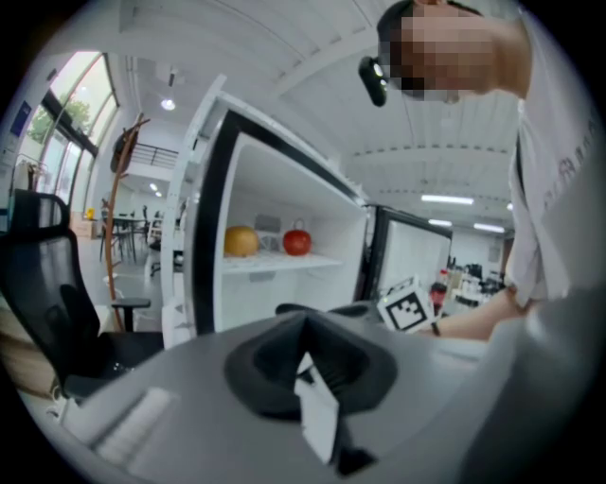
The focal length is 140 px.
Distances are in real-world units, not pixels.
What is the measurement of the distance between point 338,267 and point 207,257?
0.378 meters

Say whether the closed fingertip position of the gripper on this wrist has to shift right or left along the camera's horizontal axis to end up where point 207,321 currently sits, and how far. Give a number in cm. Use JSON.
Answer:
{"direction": "left", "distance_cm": 11.3}

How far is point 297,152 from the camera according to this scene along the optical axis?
0.588 feet

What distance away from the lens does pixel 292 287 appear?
0.514 meters

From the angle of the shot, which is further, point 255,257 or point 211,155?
point 255,257

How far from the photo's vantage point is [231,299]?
0.348 meters

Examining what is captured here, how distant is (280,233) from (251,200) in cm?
13.4

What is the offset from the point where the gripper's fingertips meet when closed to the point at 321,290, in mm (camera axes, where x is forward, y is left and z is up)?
(360, -49, -113)

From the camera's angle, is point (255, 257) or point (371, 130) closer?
point (255, 257)

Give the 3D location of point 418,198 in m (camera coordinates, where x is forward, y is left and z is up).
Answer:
(3.441, -3.323, 1.270)

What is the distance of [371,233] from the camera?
15.44 inches

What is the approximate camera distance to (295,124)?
1.616 m

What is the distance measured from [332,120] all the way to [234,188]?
7.501 feet

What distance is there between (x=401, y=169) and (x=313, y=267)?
10.807ft

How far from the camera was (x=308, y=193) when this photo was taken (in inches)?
11.29

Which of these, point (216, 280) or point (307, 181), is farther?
point (307, 181)

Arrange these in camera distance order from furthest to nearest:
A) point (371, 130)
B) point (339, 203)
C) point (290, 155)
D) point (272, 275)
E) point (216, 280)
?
point (371, 130)
point (272, 275)
point (339, 203)
point (290, 155)
point (216, 280)

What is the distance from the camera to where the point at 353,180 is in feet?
11.579

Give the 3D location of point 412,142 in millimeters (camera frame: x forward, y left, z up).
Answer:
(1679, -1728, 1610)

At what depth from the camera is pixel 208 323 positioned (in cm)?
12.6

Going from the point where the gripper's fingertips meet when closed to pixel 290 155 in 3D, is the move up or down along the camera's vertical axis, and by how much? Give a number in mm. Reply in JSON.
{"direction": "up", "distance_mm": 169}

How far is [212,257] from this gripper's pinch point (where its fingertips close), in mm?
107

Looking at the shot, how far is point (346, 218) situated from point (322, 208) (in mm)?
89

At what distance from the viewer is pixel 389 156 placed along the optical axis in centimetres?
209.3

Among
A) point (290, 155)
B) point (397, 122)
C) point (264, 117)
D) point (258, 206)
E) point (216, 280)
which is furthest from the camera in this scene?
point (397, 122)

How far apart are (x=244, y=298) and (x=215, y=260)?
30.1cm

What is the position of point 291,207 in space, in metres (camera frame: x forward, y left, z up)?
(0.436, 0.042, 0.109)
